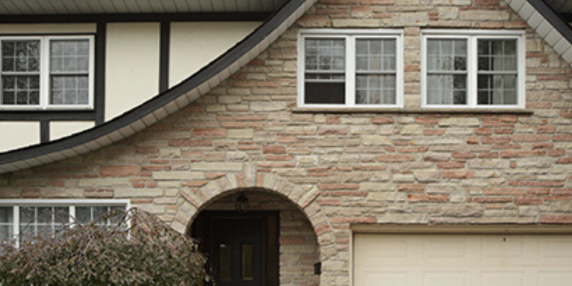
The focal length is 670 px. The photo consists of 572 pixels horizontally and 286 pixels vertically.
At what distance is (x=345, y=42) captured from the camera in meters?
10.8

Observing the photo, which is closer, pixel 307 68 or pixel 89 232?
pixel 89 232

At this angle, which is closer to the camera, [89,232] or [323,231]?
[89,232]

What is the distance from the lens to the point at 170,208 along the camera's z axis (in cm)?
1048

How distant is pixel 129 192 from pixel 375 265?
4.13 metres

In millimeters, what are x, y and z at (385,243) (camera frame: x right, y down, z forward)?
(1628, 1649, 10977)

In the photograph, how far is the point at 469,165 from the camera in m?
10.5

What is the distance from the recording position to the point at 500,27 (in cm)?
1070

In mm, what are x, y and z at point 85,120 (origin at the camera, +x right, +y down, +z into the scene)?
(-3415, -384, 11422)

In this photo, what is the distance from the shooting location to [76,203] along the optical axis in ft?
34.7

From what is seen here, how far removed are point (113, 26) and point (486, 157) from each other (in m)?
6.67

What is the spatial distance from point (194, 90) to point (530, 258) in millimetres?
6055

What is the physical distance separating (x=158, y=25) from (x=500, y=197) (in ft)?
21.0

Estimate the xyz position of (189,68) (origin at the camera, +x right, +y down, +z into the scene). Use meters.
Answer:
(-1.65, -1.28, 11.50)

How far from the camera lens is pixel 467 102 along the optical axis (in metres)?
10.7

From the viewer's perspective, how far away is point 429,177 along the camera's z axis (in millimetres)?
10477

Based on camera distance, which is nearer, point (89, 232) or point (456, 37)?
point (89, 232)

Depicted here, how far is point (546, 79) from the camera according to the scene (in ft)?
34.8

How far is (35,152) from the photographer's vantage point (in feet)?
32.9

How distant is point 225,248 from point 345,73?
12.8ft

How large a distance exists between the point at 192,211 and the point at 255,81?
2.27 metres
